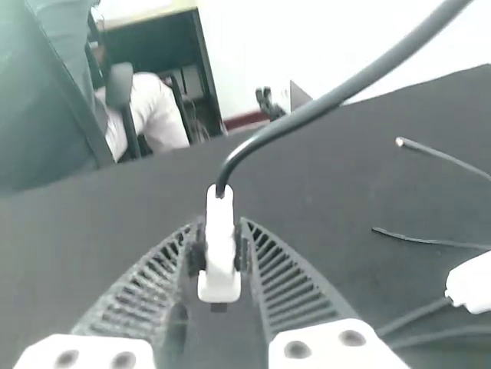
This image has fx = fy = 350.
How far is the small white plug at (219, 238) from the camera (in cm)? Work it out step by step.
Actual size ≈ 4.1 cm
Edges: (219, 197), (219, 303)
Size in the image = 303 − 197 = 106 px
Depth = focal length × actual size / size in the image = 350 × 4.1 / 106 = 13.5 cm
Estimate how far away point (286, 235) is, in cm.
31.6
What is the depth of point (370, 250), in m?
0.289
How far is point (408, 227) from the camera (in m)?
0.299
